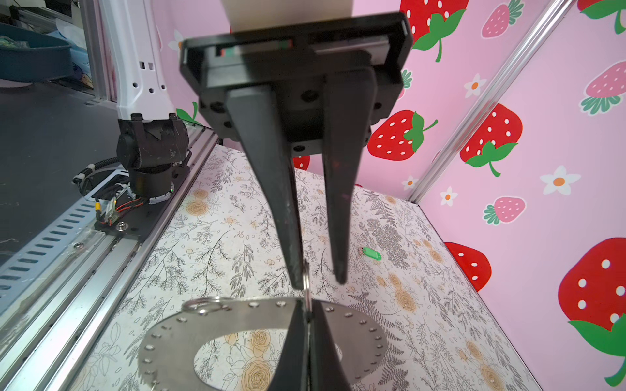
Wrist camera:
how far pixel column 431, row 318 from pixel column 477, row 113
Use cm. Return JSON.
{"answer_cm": 58.2}
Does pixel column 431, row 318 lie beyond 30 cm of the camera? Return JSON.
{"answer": true}
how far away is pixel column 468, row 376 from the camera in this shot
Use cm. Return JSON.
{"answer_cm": 37.2}
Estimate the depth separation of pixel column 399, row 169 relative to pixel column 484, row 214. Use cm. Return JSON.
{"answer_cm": 18.1}
